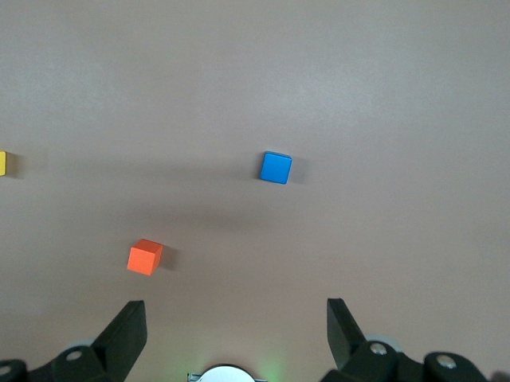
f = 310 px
Estimate the blue block at pixel (275,171)'s real width, not how big it looks in the image.
49 mm
Tell me the distance from the camera to the yellow block at pixel (2,153).
616 mm
camera to the blue block at pixel (275,171) distance pls
562 mm
